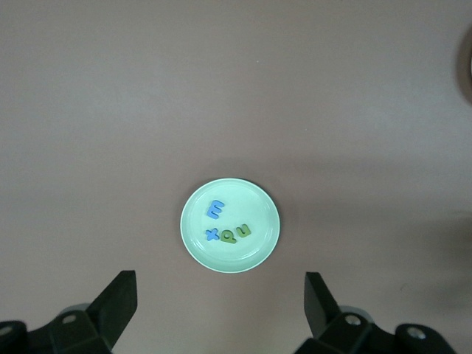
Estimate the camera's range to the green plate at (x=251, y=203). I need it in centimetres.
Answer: About 59 centimetres.
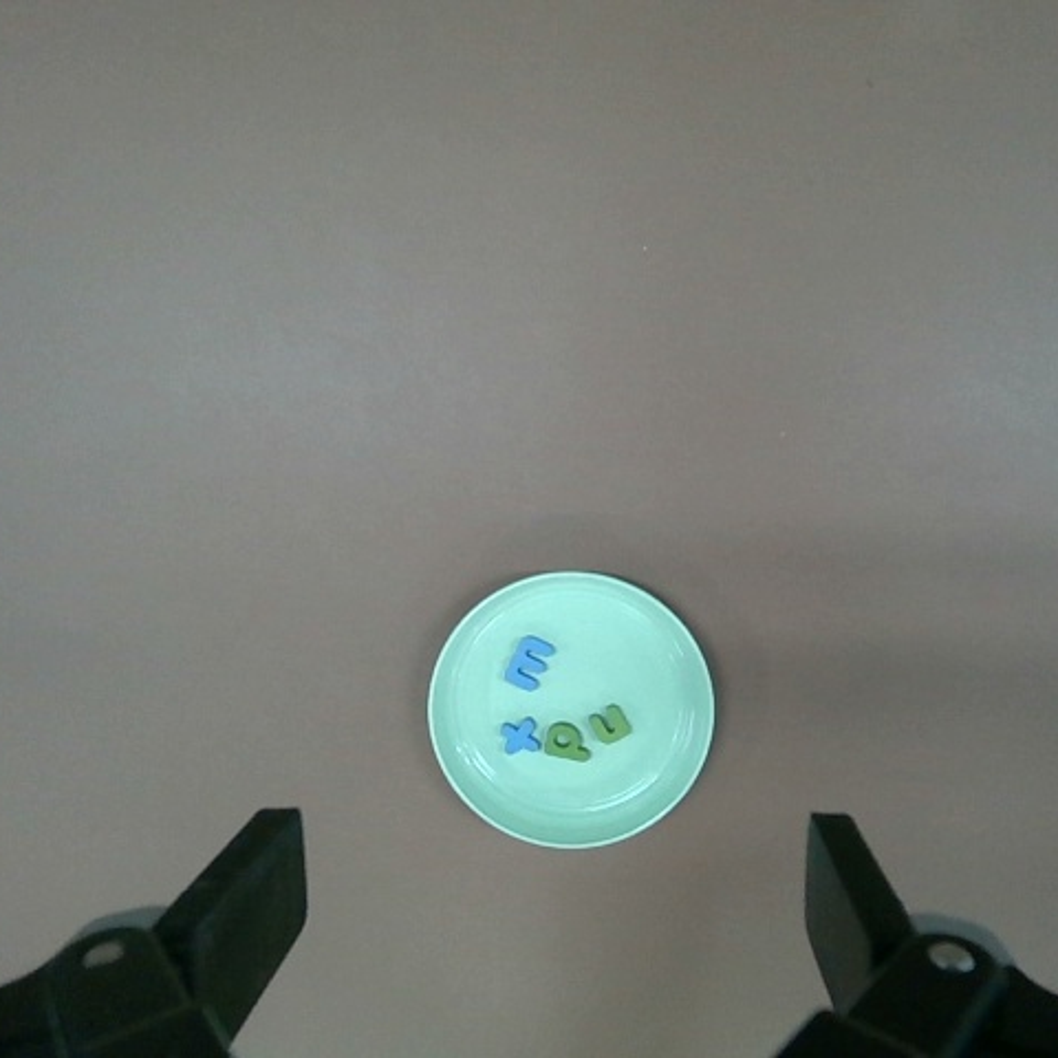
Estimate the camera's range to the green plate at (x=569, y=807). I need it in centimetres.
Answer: About 62 centimetres.
